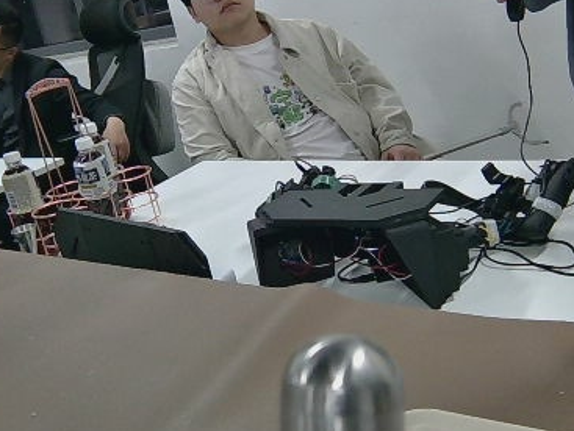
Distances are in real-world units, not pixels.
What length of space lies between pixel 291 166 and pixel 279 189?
50.1cm

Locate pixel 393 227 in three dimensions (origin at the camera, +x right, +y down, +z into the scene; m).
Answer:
(0.131, 0.014, 0.892)

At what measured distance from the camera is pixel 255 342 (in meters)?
0.72

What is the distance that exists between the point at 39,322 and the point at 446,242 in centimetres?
51.2

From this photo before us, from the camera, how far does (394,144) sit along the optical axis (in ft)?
6.33

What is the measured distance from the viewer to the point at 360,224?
35.68 inches

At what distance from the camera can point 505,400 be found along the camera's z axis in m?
0.56

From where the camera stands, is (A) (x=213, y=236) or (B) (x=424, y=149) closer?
(A) (x=213, y=236)

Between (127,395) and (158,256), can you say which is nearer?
(127,395)

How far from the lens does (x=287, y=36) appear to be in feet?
6.48

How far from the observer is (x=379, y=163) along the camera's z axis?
149.3 cm

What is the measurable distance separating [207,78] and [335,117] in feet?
1.18

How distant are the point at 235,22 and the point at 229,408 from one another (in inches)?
56.78

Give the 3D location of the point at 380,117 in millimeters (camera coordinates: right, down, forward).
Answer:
(257, -269, 1981)

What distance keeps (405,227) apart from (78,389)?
16.51 inches

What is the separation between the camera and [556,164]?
3.350ft

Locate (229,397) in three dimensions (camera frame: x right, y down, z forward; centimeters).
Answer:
(-5.2, 16.3, 65.0)

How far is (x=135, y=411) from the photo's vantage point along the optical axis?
2.169 ft

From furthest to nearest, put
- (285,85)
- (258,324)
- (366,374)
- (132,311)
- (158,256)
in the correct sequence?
(285,85)
(158,256)
(132,311)
(258,324)
(366,374)

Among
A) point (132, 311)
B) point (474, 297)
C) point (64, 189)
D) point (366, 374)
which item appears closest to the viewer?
point (366, 374)

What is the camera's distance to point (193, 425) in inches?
24.48

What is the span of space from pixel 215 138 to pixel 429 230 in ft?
3.67

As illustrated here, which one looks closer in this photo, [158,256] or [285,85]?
[158,256]
